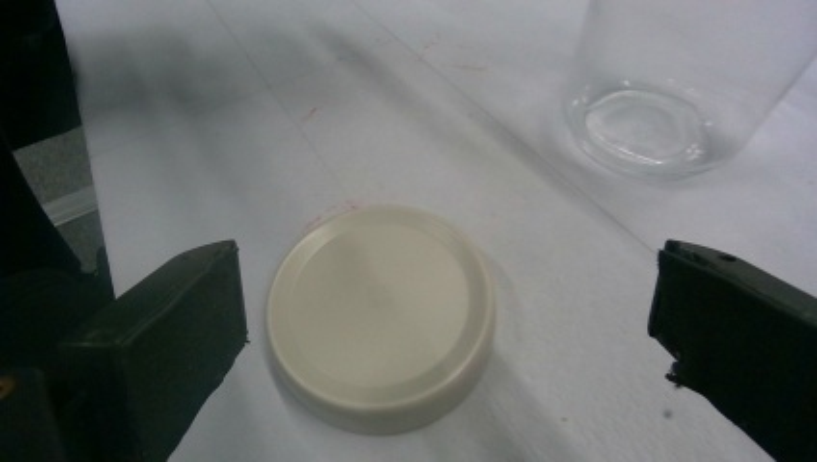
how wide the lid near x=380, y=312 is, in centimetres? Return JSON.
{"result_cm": 7.7}
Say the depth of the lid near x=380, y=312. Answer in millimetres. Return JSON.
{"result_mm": 144}
